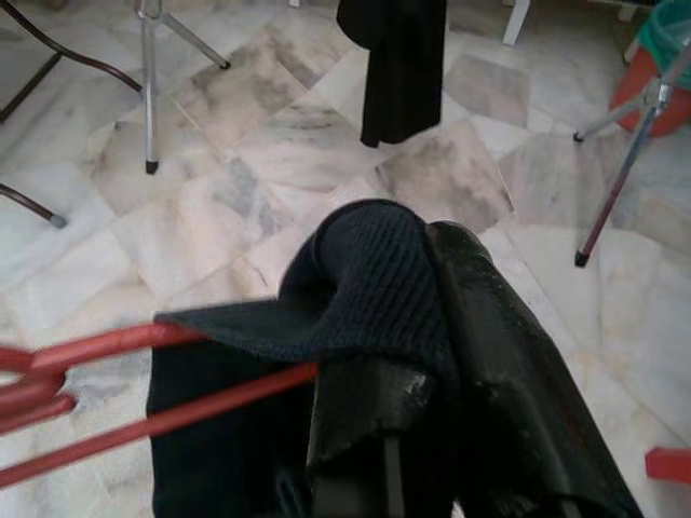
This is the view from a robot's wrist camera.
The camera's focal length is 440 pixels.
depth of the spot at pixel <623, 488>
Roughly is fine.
It's roughly 7 centimeters from the lens.
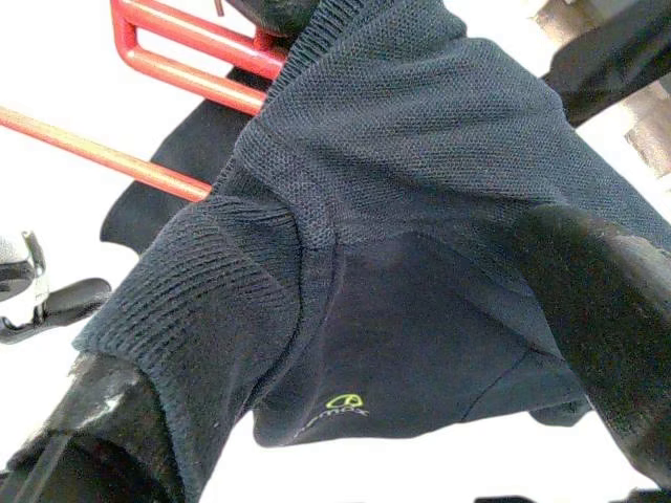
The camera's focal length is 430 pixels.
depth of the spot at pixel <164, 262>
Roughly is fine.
It's roughly 6 centimeters from the lens.
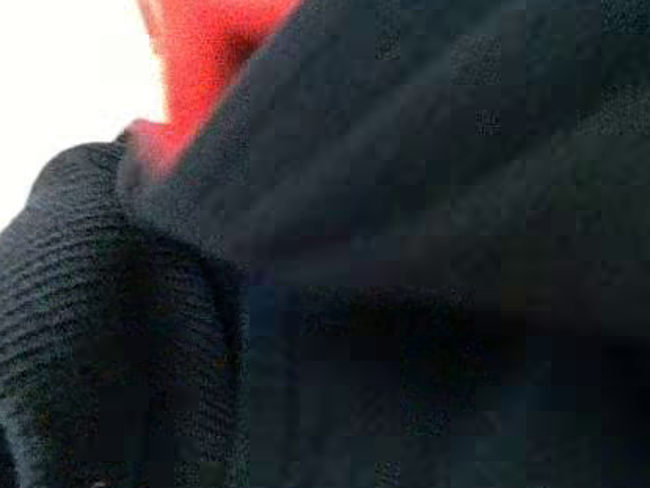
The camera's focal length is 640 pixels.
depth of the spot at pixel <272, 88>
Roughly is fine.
It's roughly 6 centimeters from the lens.
